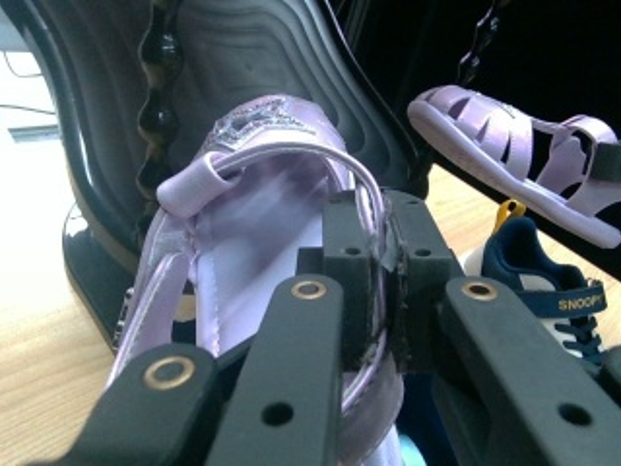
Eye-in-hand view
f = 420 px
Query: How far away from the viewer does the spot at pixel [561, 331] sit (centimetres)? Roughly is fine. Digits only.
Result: 31
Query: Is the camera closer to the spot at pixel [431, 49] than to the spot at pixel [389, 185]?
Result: No.
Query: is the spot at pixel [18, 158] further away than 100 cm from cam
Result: No.
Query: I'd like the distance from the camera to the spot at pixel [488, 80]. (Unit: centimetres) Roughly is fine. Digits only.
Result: 130
